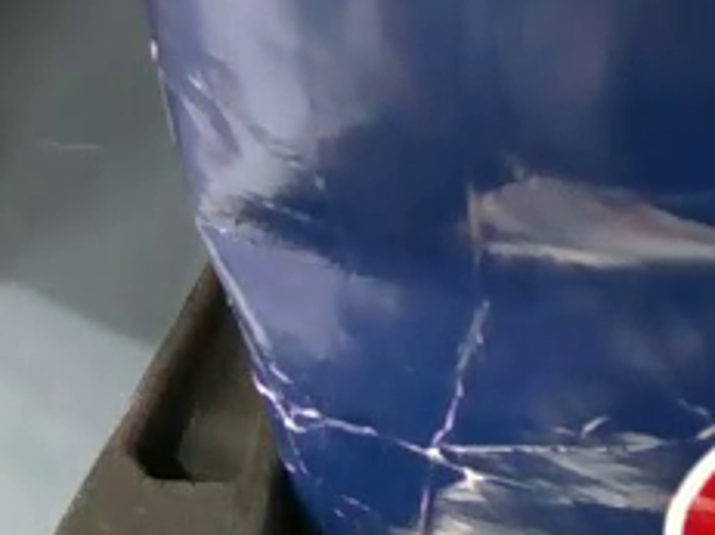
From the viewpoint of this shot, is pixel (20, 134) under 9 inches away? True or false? False.
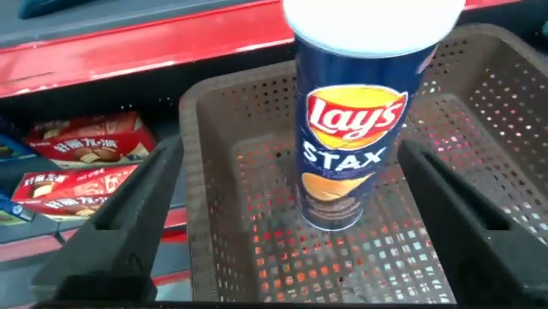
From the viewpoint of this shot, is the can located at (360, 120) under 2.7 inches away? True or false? False.
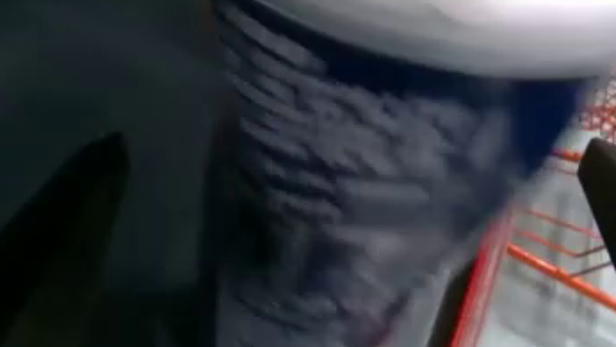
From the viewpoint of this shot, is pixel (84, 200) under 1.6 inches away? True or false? False.
